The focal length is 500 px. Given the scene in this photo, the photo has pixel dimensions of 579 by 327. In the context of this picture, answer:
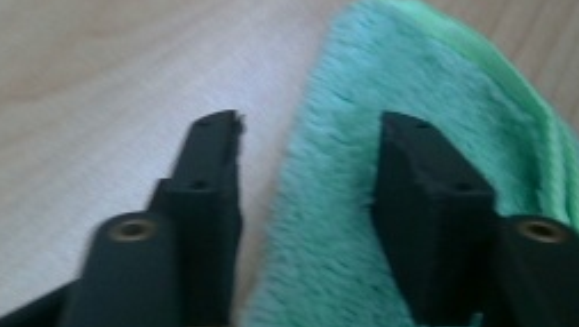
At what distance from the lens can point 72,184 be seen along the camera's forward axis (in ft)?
0.436

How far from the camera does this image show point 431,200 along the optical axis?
8.0cm

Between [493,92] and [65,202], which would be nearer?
[65,202]

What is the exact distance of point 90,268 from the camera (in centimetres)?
6.7

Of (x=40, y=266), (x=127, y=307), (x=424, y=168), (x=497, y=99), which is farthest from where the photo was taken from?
(x=497, y=99)

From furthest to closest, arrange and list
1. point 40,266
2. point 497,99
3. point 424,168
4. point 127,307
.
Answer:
1. point 497,99
2. point 40,266
3. point 424,168
4. point 127,307

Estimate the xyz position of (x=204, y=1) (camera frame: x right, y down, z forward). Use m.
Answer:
(-0.028, -0.053, 0.161)

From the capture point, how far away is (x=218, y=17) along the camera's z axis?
0.525ft

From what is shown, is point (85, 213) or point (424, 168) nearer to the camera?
point (424, 168)

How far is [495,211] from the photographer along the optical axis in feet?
0.263

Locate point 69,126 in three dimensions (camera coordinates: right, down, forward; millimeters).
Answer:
(-62, -10, 138)

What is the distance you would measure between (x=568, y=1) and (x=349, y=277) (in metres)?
0.149

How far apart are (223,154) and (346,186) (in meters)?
0.055

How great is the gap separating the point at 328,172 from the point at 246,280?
38 mm

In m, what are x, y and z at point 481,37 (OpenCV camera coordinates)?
(0.064, -0.042, 0.167)

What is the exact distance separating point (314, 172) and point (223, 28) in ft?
0.190

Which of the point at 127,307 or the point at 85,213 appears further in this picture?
the point at 85,213

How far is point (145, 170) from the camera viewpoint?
138mm

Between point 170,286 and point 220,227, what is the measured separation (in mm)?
19

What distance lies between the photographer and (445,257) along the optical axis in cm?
8.1

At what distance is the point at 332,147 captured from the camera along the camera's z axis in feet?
0.468

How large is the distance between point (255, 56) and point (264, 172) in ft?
0.137

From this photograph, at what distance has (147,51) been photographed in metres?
0.151
